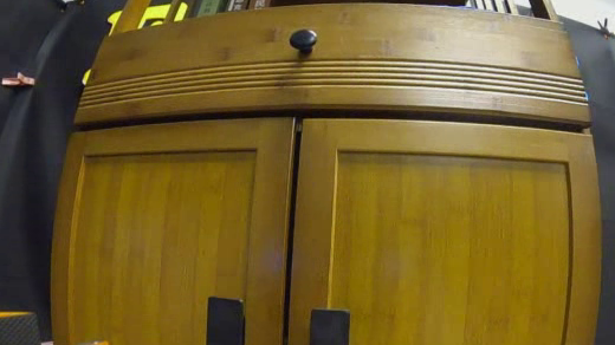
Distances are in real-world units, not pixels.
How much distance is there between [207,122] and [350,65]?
0.130 m

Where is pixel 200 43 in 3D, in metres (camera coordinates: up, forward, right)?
(0.148, 0.350, -0.106)

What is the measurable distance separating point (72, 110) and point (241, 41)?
0.988m

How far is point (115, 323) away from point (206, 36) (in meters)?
0.318

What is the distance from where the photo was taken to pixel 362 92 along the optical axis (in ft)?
0.960

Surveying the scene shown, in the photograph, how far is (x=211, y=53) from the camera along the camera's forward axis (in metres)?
0.340

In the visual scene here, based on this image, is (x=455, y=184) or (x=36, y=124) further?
(x=36, y=124)

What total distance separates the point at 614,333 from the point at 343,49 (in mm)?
1007

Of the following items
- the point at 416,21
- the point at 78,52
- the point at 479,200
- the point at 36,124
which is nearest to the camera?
the point at 479,200

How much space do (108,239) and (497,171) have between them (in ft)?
1.088

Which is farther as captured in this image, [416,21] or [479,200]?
[416,21]

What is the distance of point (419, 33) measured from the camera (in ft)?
0.992

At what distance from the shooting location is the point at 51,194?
915 mm

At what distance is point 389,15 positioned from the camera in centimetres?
31.7

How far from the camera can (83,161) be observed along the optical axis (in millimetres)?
335

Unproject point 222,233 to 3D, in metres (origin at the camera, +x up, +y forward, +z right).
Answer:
(-0.052, 0.284, -0.066)

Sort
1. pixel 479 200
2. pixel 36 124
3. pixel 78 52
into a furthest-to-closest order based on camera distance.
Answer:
pixel 78 52, pixel 36 124, pixel 479 200

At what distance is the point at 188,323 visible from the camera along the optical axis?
26.8 cm

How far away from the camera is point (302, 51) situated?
31.9 centimetres

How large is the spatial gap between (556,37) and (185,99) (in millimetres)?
342

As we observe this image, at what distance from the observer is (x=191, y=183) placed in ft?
0.992

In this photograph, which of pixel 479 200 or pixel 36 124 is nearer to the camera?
pixel 479 200

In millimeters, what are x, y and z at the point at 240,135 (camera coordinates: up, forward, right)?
(35, 304, -54)
